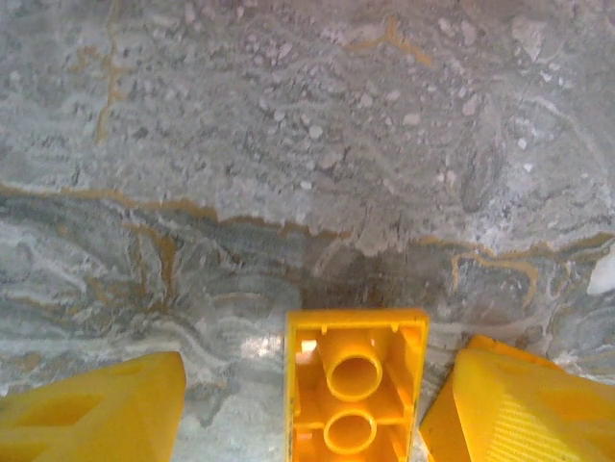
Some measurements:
What's the distance between the gripper's fingertips and the yellow brick located at (356, 385)? roughly 0.4 in
